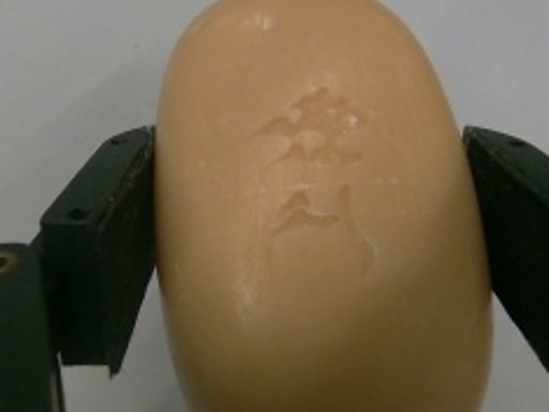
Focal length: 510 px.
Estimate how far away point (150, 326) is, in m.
0.133
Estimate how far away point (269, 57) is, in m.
0.086
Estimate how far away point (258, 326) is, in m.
0.070
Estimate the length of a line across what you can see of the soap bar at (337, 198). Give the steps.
Real size ≈ 5.2 cm
Edges: (157, 198), (475, 198)
Size in the image = 475 − 157 = 318 px
